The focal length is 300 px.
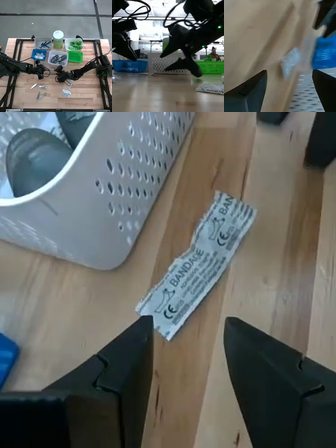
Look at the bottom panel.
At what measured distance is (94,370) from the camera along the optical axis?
6.7 centimetres

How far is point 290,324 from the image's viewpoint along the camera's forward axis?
0.502 feet

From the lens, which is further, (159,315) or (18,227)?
(159,315)

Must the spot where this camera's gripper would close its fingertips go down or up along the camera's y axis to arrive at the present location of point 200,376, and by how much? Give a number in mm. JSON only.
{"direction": "down", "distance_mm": 29}

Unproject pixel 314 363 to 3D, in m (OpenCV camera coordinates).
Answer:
(0.034, 0.020, 0.071)

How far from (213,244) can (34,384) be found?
5.12 inches

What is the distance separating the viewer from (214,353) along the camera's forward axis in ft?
0.512

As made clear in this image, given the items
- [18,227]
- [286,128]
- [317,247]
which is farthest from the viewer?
[286,128]

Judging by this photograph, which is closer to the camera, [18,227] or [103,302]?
[18,227]

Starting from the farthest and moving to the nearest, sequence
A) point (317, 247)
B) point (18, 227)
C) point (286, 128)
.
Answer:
point (286, 128) → point (317, 247) → point (18, 227)

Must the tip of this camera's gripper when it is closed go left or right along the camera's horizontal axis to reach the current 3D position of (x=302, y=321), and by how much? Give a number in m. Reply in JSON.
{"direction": "right", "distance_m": 0.059}

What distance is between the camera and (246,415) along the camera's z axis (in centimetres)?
8.6

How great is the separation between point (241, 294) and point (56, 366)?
0.113 metres

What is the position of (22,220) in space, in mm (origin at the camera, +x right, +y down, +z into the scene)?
(-61, -25, 126)

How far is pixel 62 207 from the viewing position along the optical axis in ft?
0.386

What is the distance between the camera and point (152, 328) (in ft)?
0.325

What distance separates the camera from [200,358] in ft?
0.514

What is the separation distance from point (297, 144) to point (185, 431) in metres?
0.182

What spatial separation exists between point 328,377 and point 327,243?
11.9cm

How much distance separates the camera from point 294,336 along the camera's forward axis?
5.91 inches

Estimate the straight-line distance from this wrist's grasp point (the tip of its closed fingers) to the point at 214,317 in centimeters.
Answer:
5.6

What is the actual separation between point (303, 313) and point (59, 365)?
0.137 m

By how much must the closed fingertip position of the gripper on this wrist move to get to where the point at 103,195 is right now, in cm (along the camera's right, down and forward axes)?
(-3.7, -5.8, 2.6)

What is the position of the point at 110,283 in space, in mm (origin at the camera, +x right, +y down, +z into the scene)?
(-35, 2, 185)

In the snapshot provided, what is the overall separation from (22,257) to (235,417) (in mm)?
169

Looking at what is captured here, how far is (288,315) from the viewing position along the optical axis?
155 mm
